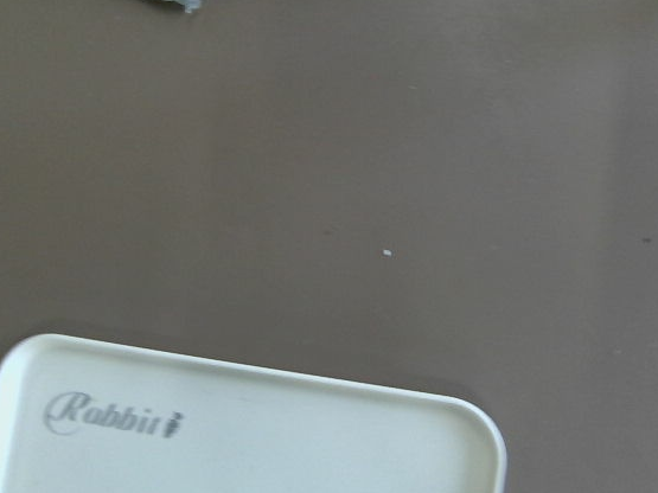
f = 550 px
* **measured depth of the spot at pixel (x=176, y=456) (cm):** 33.3
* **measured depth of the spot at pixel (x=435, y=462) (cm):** 31.8
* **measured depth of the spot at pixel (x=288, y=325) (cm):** 33.3
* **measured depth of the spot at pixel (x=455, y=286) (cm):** 32.4
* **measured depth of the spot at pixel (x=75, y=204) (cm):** 35.1
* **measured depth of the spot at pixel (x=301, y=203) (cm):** 33.6
